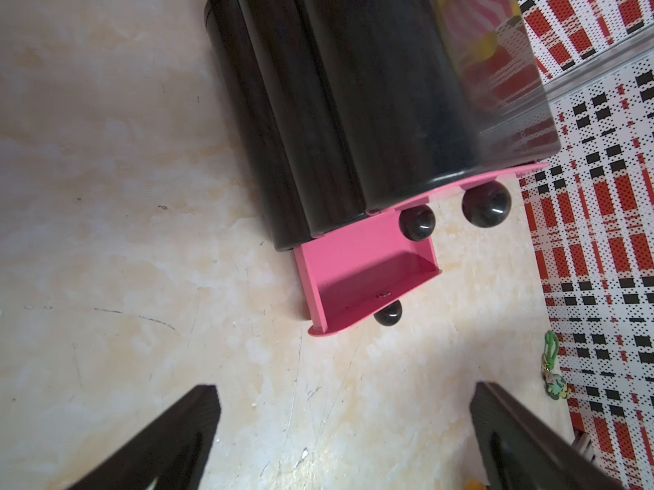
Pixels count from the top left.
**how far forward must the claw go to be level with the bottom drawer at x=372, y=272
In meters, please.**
0.180 m

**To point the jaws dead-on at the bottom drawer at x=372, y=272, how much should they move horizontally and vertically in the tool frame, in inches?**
Right 1.2 in, then down 2.7 in

